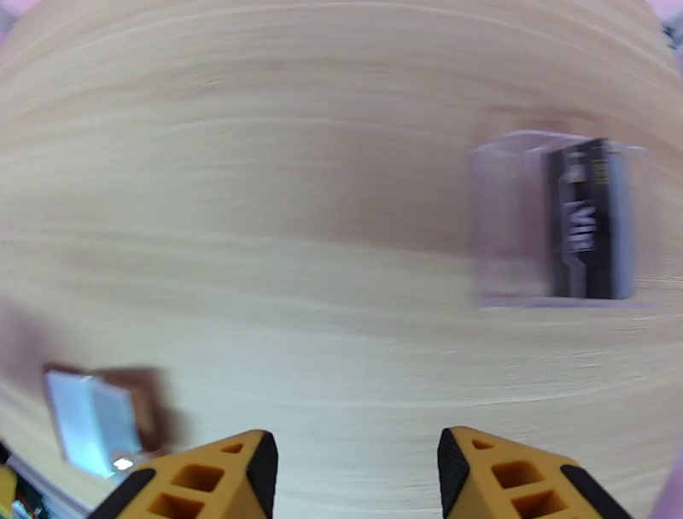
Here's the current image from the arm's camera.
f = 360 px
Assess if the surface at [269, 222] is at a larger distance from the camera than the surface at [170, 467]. yes
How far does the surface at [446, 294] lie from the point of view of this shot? about 22.5 cm
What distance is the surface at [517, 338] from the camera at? about 22.3 cm
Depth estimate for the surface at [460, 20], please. about 23.1 cm
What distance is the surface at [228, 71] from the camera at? about 23.2 cm
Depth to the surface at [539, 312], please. about 22.4 cm
